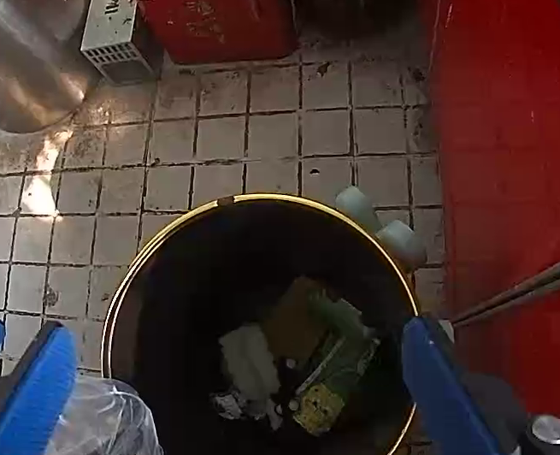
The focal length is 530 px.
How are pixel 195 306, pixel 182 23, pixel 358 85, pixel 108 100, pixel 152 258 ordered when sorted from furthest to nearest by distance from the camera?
1. pixel 108 100
2. pixel 358 85
3. pixel 182 23
4. pixel 195 306
5. pixel 152 258

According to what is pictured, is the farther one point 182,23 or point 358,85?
point 358,85

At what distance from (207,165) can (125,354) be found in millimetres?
616

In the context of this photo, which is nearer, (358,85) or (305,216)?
(305,216)

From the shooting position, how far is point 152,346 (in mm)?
459

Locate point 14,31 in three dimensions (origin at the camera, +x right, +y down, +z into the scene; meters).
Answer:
(-0.474, -0.348, 0.803)

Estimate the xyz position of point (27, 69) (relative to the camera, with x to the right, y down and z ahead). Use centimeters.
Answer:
(-48.7, -30.2, 89.9)

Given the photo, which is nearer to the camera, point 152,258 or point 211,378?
point 152,258

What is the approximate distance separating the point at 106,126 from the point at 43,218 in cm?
23.7

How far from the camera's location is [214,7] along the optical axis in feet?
2.767

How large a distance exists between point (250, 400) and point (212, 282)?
140 mm

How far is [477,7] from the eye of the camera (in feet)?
1.369

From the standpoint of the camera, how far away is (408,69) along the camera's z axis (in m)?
0.955

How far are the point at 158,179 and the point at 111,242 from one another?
153 mm

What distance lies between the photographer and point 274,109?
987 mm

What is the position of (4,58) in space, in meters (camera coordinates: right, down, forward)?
(-0.509, -0.309, 0.839)

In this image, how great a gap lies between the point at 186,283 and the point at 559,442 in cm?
43.8

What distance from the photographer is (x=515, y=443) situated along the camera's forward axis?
0.073m

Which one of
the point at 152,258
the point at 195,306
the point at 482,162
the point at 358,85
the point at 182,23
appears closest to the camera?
the point at 152,258

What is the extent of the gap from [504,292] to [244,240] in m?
0.234

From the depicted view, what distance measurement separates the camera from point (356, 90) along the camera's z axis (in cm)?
96.7

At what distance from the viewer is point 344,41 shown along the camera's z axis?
996 millimetres

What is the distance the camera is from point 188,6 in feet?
2.760
